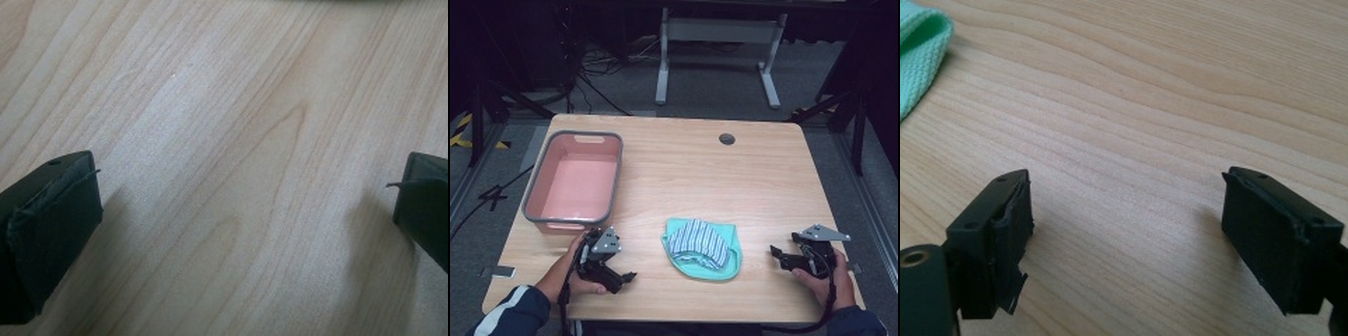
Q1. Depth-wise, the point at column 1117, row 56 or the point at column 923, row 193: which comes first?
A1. The point at column 923, row 193.

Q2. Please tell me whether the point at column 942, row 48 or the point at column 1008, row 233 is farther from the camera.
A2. The point at column 942, row 48.

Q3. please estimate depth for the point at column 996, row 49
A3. 5.8 inches.

